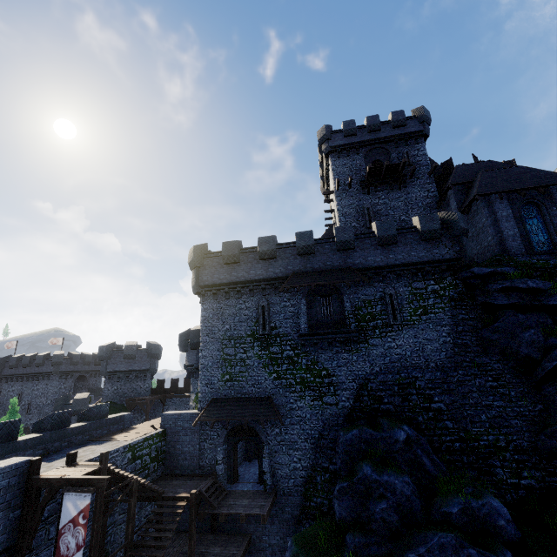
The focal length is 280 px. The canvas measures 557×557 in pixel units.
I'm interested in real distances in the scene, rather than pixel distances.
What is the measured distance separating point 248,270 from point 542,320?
1921 centimetres

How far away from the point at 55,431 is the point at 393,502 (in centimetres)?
1841

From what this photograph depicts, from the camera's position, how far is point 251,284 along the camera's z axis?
2175 centimetres

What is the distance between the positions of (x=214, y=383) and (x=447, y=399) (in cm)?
1543

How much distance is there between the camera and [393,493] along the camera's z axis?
13430 millimetres

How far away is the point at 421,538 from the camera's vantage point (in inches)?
476

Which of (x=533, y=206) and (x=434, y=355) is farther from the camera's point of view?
(x=533, y=206)

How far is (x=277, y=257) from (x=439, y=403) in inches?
570

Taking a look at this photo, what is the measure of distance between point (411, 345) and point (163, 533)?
17539mm

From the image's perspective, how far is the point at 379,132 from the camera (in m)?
29.8

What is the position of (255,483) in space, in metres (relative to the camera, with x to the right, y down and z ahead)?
(-1.57, 13.96, 18.97)

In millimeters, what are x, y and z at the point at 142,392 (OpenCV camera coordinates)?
(-17087, 14248, 34938)

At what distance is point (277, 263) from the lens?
71.5ft

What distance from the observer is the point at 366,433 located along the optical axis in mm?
15703

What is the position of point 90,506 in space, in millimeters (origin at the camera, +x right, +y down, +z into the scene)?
(-9070, 11049, 13469)

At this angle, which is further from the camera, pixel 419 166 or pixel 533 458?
pixel 419 166

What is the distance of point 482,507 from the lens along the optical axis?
41.2 feet

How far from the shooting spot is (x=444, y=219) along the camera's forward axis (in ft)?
67.2

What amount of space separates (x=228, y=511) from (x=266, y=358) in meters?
8.81

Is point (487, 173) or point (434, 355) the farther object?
point (487, 173)

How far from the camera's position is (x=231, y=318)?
21.6 meters

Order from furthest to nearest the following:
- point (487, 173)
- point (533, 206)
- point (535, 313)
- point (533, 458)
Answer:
point (487, 173) → point (533, 206) → point (535, 313) → point (533, 458)

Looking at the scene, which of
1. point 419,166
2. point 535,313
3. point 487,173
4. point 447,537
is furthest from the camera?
point 419,166
